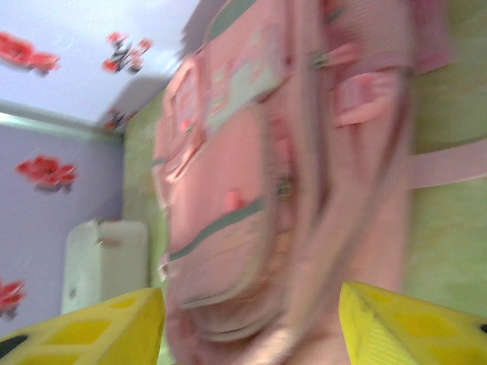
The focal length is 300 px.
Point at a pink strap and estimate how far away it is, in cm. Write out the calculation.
Position in the image: (453, 165)
Opposite edges: (445, 149), (453, 183)
Span in the image = √((453 − 445)² + (183 − 149)²) = 35 px
Real span ≈ 2.6 cm
Distance from the camera = focal length × real span ÷ span in the image = 300 × 2.6 ÷ 35 = 22.3 cm
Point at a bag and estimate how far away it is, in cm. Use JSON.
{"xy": [283, 133], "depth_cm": 20.6}
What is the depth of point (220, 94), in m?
0.307
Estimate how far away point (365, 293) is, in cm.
8.1
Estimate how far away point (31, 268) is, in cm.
61.3
